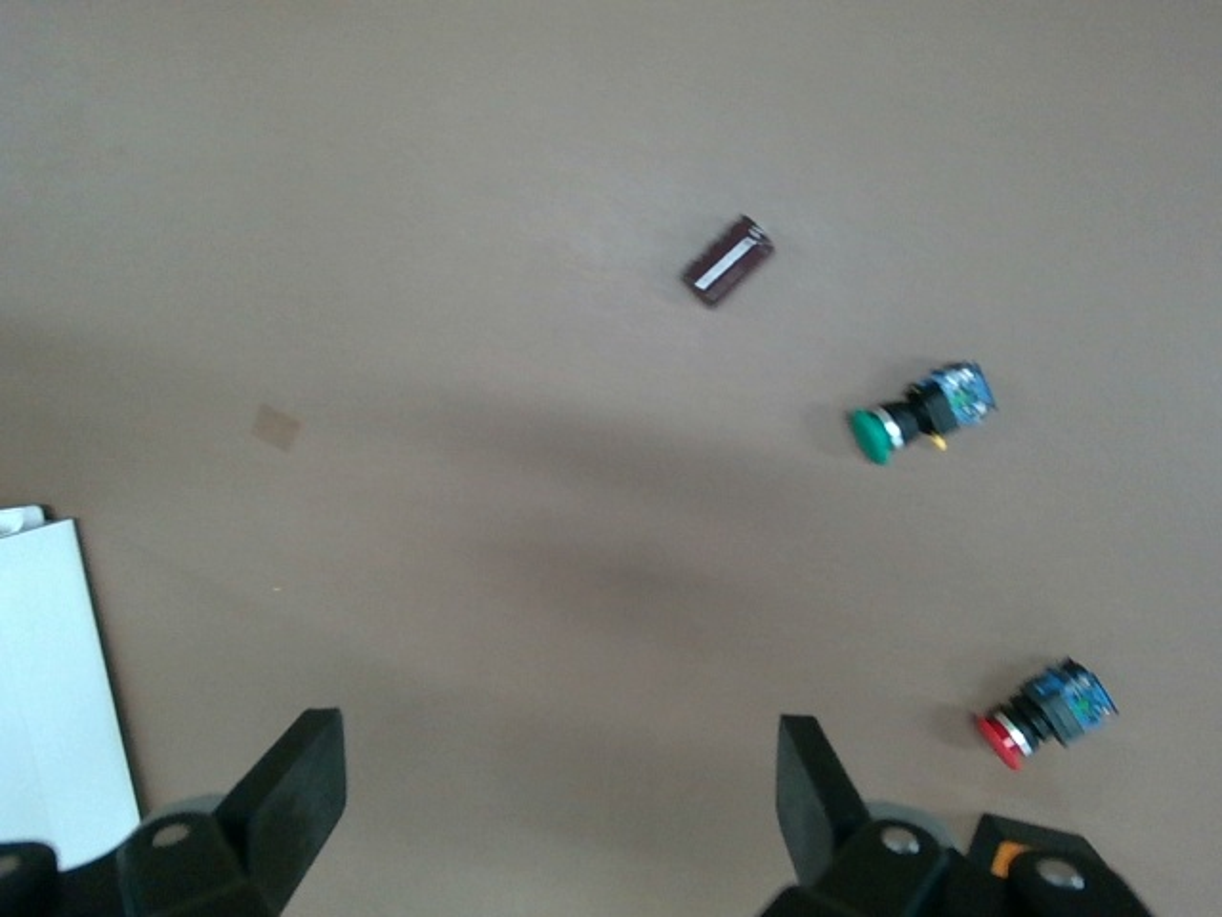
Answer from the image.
Query: What's the depth of the red-capped button in this frame? Answer in a sentence.
Result: The range from the camera to the red-capped button is 18.9 in.
Query: Compute the real length of the red-capped button. Answer in a sentence.
Result: At full length, the red-capped button measures close to 3.2 in.
